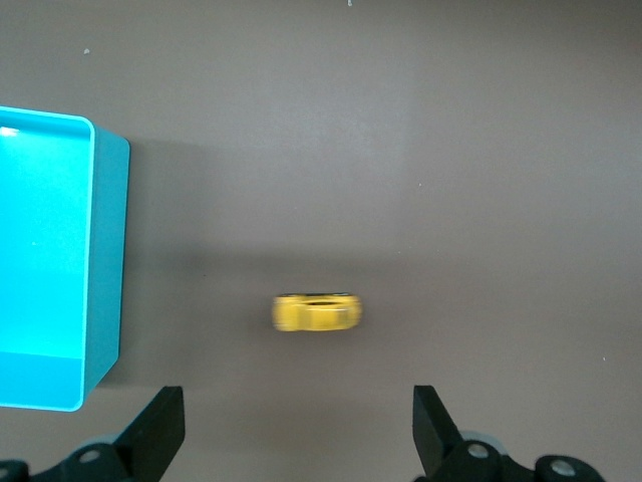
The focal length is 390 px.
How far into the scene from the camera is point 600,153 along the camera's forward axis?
49.7 cm

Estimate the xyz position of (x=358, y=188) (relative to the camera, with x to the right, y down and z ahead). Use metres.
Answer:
(0.044, -0.072, 0.493)

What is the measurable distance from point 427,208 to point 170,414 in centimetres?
42.5

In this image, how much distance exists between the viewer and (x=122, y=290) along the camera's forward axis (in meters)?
0.506

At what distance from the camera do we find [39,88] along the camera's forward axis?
1.495 ft

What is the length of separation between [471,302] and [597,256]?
7.13 inches

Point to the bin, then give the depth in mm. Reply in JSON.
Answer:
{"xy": [108, 261], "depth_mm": 454}

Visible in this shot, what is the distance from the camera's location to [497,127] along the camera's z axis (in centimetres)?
48.5

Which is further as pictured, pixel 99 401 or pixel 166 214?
pixel 99 401

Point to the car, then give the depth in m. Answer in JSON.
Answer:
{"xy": [318, 312], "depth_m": 0.473}

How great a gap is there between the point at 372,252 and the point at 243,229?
0.170 metres

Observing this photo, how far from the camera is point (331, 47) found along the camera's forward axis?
0.460 metres

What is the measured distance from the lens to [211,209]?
491 millimetres

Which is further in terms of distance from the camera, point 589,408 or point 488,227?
point 589,408

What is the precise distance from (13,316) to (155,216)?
9.13 inches

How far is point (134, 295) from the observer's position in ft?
1.667

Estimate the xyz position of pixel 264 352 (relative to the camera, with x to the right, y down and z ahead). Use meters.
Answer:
(-0.081, 0.146, 0.529)

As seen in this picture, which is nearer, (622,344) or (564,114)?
(564,114)

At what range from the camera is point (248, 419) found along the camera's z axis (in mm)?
546
